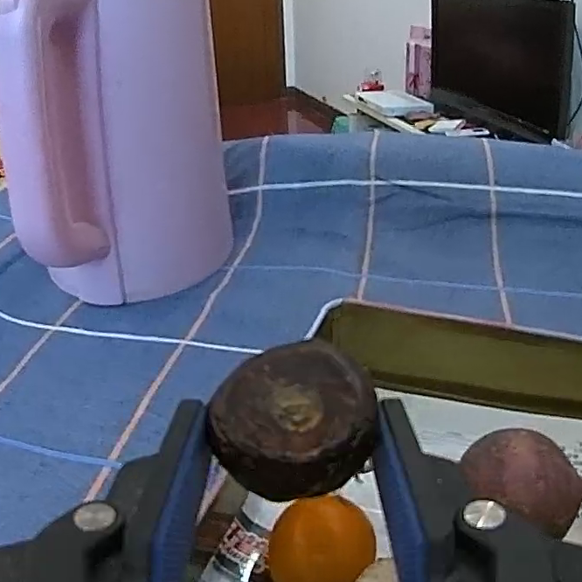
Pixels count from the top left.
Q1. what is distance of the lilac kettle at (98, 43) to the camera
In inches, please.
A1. Approximately 9.8 inches

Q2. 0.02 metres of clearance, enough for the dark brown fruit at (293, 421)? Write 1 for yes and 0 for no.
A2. 0

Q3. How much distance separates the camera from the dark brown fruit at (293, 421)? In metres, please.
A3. Approximately 0.104 metres

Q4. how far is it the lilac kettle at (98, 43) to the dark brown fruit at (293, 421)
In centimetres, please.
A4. Approximately 23.4 centimetres

